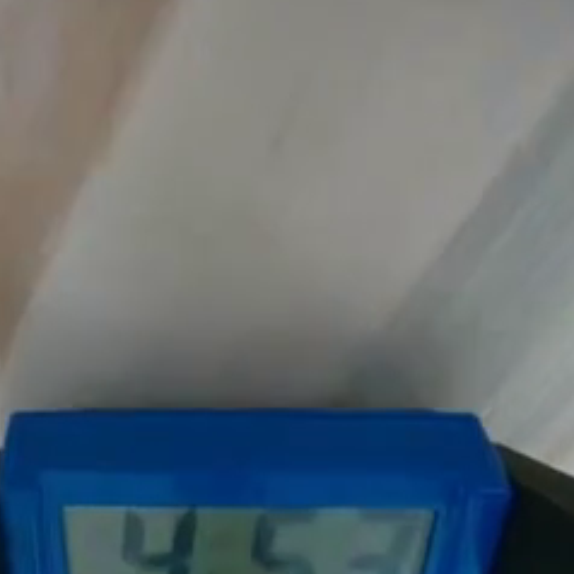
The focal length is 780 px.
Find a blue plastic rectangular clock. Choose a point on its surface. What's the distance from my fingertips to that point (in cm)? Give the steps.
Where the fingertips would meet: pixel (251, 484), depth ≈ 11.0 cm
Blue plastic rectangular clock: pixel (242, 539), depth ≈ 9.5 cm
Forward = object depth - fingertip depth = 9.5 - 11.0 = -1.5 cm
Right of the fingertips ≈ -0.2 cm
Down from the fingertips ≈ 0.4 cm
Distance = sqrt(forward^2 + right^2 + down^2) = sqrt((-1.5)^2 + (-0.2)^2 + 0.4^2) = 1.6 cm
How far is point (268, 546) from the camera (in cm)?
9.5
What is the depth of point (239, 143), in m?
0.09
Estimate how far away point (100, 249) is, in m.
0.10
